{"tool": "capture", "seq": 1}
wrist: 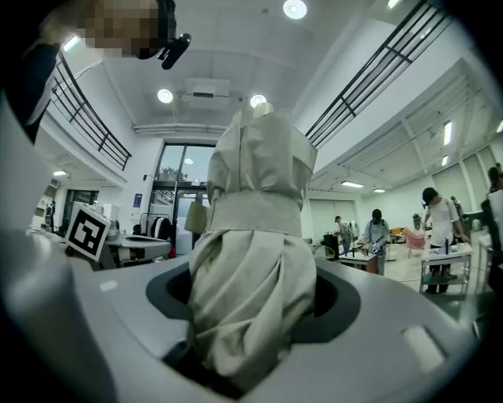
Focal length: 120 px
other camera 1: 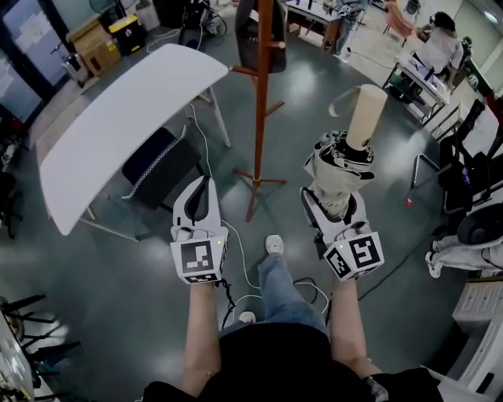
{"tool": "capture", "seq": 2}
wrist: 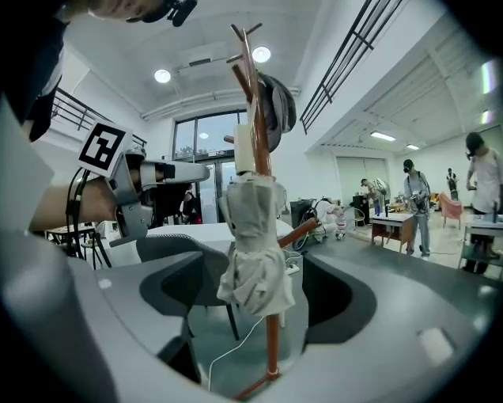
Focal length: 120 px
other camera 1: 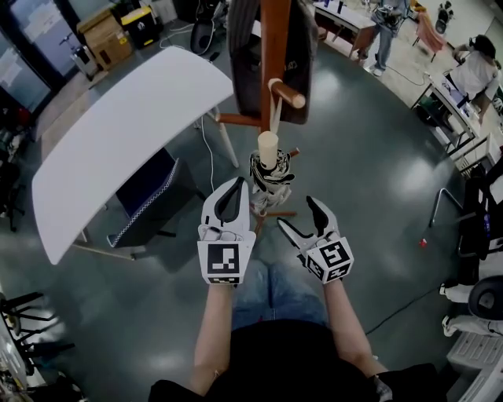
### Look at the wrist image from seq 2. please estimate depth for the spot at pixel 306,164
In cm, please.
335 centimeters

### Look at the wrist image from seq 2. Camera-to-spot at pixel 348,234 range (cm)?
245 centimeters

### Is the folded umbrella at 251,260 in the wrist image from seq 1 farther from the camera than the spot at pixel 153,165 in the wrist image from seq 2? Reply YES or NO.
NO

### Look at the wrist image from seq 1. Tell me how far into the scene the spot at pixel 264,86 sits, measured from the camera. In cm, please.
286 centimeters

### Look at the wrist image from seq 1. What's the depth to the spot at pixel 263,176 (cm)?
9 centimeters

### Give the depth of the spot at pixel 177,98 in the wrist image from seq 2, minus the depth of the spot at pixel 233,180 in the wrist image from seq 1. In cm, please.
285 centimeters

